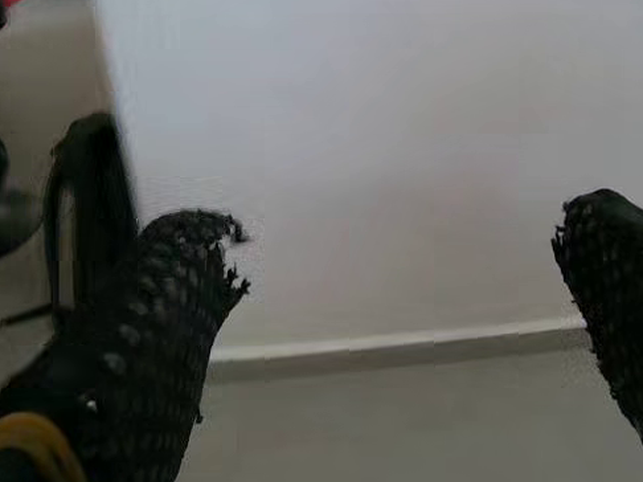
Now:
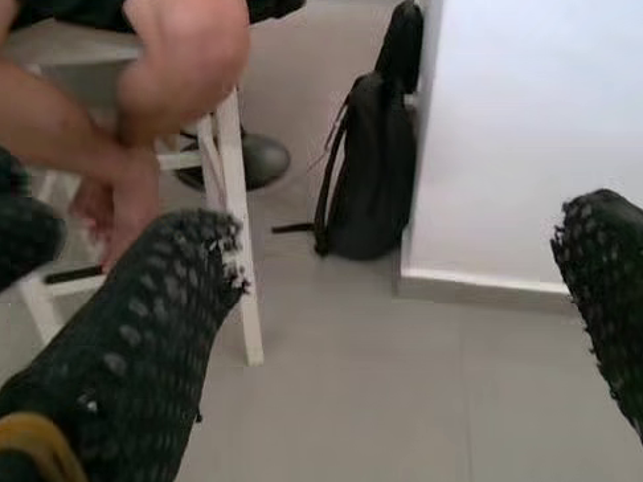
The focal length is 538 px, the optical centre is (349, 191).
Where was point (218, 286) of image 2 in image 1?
on the gripper
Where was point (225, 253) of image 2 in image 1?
on the gripper
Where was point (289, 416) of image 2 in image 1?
out of view
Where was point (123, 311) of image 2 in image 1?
on the gripper
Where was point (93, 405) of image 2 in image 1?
on the gripper
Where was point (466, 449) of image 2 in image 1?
out of view
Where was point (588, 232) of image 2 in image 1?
on the gripper
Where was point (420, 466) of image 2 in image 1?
out of view
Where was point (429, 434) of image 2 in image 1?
out of view
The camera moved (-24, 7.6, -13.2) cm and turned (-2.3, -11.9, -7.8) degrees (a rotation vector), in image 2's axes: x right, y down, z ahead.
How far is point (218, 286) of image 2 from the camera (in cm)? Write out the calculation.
Same point in image 1: it moves with the camera, so can't triangulate
Depth by eye ≈ 8.8 cm
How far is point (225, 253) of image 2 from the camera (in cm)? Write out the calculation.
Same point in image 1: it moves with the camera, so can't triangulate
Depth by eye ≈ 9.4 cm
